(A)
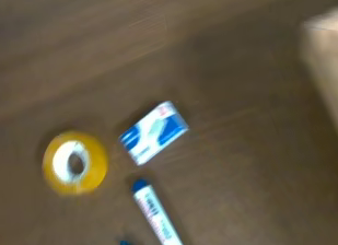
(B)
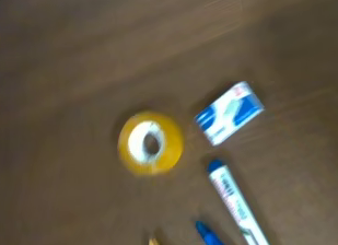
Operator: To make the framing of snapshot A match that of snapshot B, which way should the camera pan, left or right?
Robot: left
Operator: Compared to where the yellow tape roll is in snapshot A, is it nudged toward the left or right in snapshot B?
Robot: right
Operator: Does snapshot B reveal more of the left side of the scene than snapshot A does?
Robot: yes
